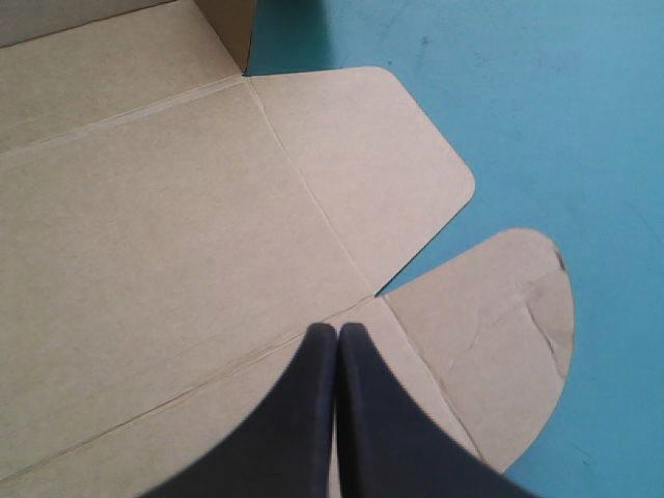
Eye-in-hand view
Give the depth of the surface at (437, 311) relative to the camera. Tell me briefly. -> Around 27.5 centimeters.
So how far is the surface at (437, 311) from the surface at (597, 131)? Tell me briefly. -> It's about 17.9 centimeters.
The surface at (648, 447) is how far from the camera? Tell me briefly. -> Estimated at 24.6 centimeters.
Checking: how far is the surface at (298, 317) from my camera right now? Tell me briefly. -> The camera is 26.9 centimeters from the surface at (298, 317).
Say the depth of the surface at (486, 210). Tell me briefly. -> Estimated at 31.0 centimeters.
